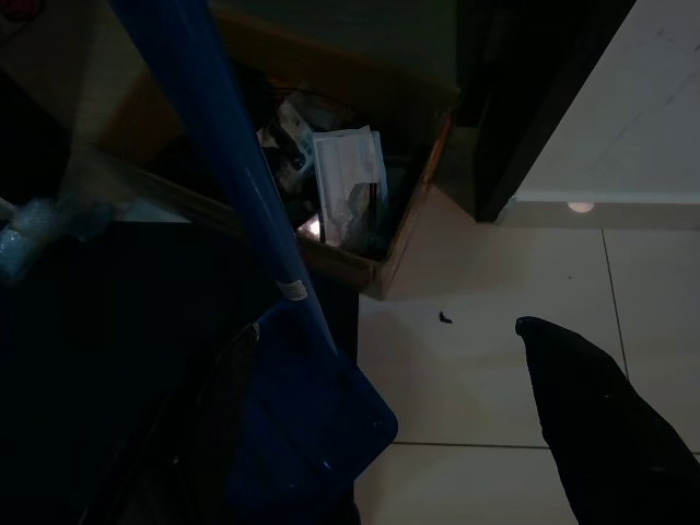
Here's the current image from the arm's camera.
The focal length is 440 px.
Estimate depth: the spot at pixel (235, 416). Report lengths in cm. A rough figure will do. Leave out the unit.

9

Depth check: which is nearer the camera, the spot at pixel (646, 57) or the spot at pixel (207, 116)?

spot at pixel (207, 116)

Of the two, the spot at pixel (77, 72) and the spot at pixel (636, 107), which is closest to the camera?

spot at pixel (636, 107)

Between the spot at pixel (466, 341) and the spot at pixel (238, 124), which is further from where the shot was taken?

spot at pixel (466, 341)

